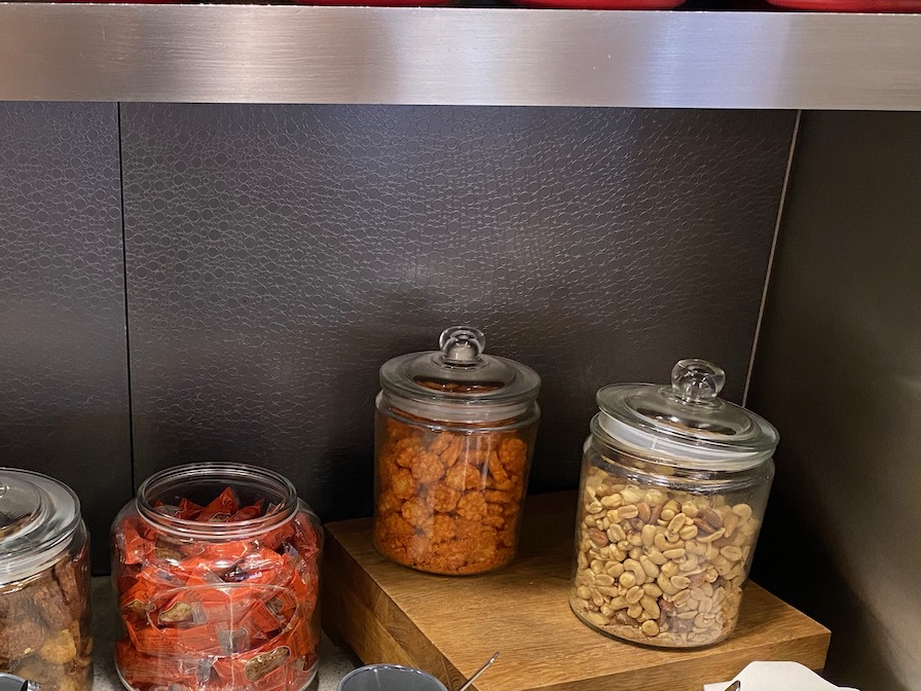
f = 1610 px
Input: Hey, how wide's the jar of orange coated peanuts located at (453,457) (cm)? Roughly is fine. Reply in plain English.
Output: The physical width of the jar of orange coated peanuts located at (453,457) comes out to 12 centimetres.
Input: What length does the jar of orange coated peanuts located at (453,457) have (cm)? Roughly is fine. Reply in plain English.
Output: The estimate for the length of the jar of orange coated peanuts located at (453,457) is 19 centimetres.
